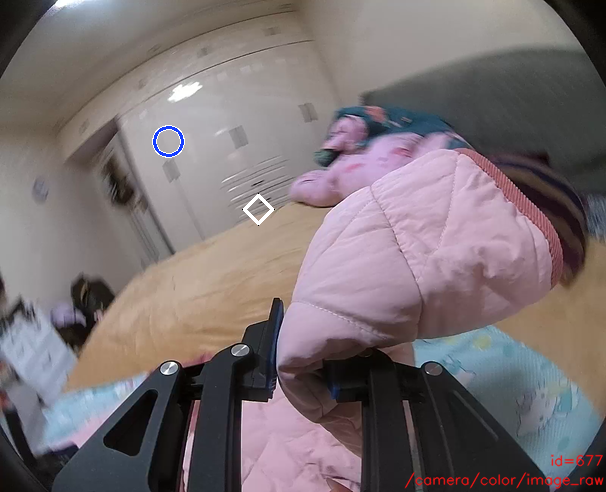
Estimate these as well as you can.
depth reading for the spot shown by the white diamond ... 2.5 m.
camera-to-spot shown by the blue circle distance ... 2.0 m.
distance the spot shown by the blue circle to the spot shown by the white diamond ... 1.3 m.
